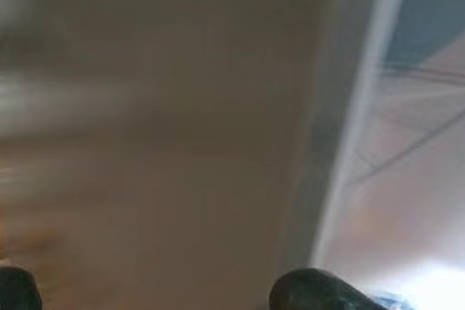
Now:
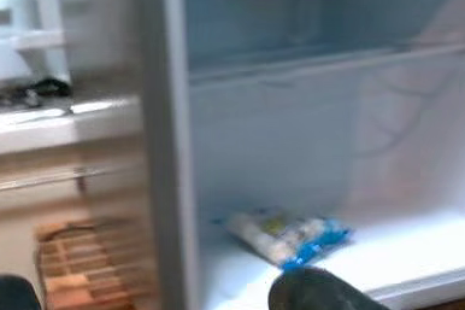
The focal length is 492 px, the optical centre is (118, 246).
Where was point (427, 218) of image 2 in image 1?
[414, 269]
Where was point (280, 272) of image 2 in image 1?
out of view
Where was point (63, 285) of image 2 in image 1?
out of view
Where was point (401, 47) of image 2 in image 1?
[402, 70]
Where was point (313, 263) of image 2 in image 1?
out of view
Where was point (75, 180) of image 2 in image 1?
out of view
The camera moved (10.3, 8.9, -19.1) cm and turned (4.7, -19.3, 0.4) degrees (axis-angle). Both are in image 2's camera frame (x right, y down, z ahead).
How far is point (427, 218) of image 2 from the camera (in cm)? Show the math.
Same point in image 1: (414, 269)
Lens distortion: small
Corrected for the turn = (414, 269) rotated by (-4.7, 19.3, -0.4) degrees = (716, 322)
Parallax in x = 716 - 427 = 289 px
Pixels from centre = 716 - 118 = 598 px
Depth = (focal length * move right - pixels from centre * move ahead) / parallax = (492 * 10.3 - 598 * (-19.1)) / 289 = (5067.6 - (-11421.8)) / 289 = 16489.4 / 289 = 57.1 cm
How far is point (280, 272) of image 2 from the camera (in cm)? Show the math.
Same point in image 1: out of view, so can't triangulate
Estimated depth: about 49.6 cm
